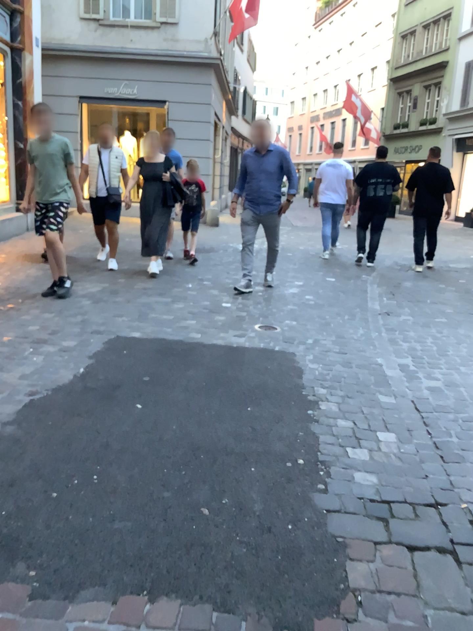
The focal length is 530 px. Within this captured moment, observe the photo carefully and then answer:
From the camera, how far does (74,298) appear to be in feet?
15.6

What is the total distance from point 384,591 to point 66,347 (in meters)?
2.53

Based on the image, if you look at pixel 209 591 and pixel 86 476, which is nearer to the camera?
pixel 209 591

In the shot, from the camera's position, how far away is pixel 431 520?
1934 mm

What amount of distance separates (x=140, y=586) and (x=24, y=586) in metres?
0.32

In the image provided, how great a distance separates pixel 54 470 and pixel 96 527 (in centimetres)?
41

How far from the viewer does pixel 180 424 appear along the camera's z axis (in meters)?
2.51

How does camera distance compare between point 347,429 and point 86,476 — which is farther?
point 347,429

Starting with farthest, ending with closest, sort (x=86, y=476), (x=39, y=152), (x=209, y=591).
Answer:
(x=39, y=152) → (x=86, y=476) → (x=209, y=591)

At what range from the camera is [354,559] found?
170 centimetres

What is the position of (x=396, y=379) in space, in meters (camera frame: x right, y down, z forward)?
(1.01, 0.44, 3.31)

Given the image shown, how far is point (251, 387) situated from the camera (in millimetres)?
3021

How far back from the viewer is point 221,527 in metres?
1.79

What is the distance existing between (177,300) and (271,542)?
3.29m

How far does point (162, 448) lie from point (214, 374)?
36.7 inches

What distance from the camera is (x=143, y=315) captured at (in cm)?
433

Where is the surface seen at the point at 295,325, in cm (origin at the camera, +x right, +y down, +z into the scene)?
(49, 14, 432)

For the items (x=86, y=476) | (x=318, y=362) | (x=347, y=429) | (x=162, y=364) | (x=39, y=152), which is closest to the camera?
(x=86, y=476)

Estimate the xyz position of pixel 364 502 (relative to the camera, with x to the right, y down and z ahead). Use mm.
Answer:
(490, 737, 2008)

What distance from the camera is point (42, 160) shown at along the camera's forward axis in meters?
4.73

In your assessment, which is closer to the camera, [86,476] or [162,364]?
[86,476]

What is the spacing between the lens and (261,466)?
2201mm

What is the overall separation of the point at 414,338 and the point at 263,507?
8.87ft
